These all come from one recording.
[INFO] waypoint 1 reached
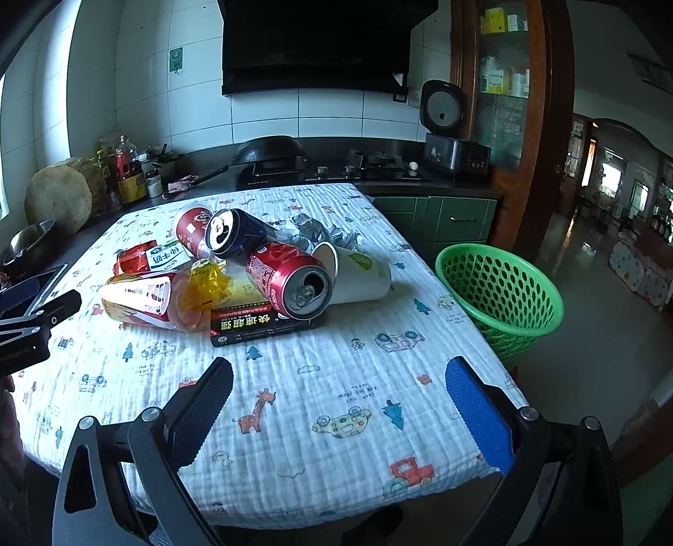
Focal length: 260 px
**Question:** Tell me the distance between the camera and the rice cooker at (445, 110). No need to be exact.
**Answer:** 1.10 m.

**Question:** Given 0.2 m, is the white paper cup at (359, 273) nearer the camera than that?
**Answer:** No.

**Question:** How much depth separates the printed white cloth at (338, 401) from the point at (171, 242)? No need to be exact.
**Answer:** 0.16 m.

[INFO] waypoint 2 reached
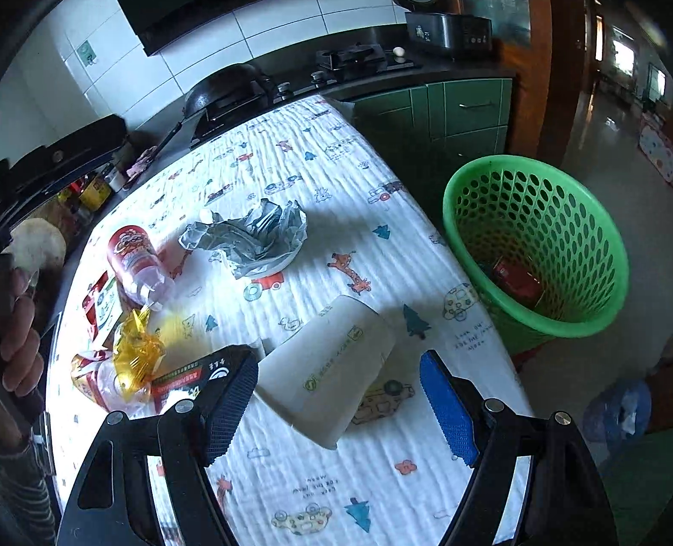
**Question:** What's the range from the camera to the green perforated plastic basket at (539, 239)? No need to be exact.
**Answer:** 0.36 m.

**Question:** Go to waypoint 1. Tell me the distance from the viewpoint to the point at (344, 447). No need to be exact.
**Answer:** 0.18 m.

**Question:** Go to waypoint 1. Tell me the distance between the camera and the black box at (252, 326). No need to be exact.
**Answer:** 0.26 m.

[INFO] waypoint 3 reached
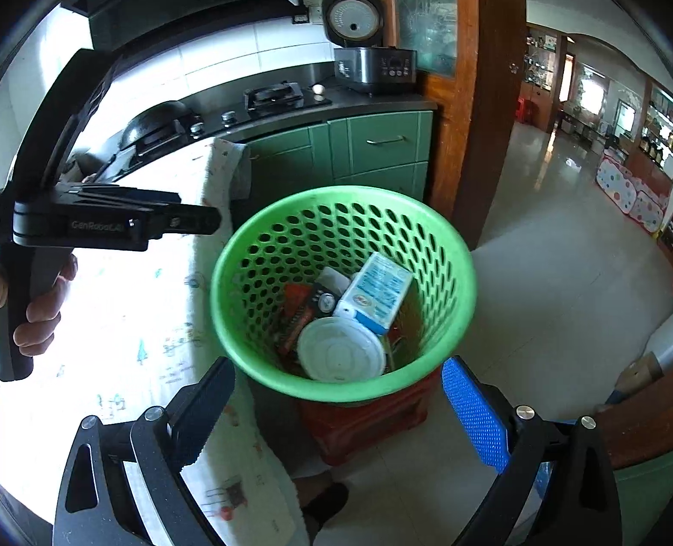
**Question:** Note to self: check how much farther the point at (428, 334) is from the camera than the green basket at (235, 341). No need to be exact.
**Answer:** 0.10 m.

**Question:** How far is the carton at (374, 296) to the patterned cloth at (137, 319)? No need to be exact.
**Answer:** 0.27 m.

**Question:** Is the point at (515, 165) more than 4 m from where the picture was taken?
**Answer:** No.

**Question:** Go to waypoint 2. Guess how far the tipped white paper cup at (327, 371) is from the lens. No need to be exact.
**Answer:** 0.14 m.

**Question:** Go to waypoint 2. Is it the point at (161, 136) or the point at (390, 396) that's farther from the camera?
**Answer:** The point at (161, 136).

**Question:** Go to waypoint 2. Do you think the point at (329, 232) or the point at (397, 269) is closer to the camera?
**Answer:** The point at (397, 269).

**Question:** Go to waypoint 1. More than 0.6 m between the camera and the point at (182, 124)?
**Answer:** Yes.

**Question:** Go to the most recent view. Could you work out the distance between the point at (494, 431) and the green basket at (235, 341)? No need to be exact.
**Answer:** 0.20 m.

